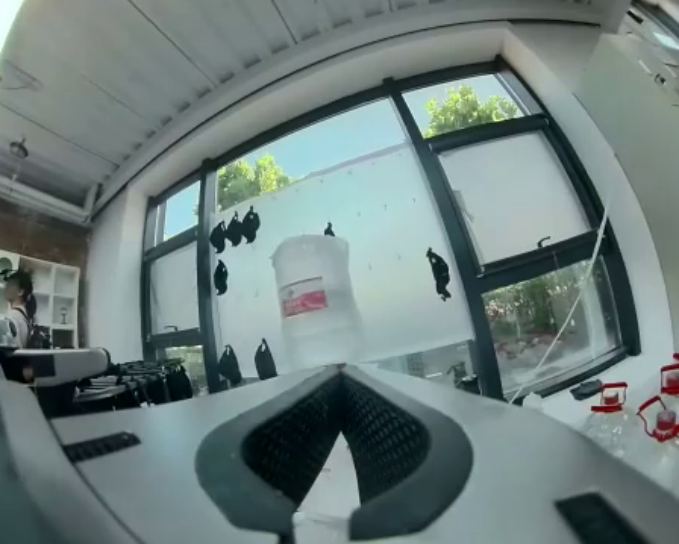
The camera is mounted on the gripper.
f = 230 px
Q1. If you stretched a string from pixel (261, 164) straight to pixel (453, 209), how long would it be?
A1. Pixel (453, 209) lies at a distance from pixel (261, 164) of about 152 cm.

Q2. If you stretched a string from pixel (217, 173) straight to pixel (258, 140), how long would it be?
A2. Pixel (258, 140) lies at a distance from pixel (217, 173) of about 53 cm.

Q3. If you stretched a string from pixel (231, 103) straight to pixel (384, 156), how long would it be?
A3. Pixel (384, 156) lies at a distance from pixel (231, 103) of about 131 cm.

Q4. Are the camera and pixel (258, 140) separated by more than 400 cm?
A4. No

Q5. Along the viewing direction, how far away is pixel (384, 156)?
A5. Pixel (384, 156) is at a depth of 139 cm.

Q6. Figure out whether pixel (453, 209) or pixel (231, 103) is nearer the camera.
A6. In this photo, of pixel (231, 103) and pixel (453, 209), the one closer to the camera is pixel (453, 209).

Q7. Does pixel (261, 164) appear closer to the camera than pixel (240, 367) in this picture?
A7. No

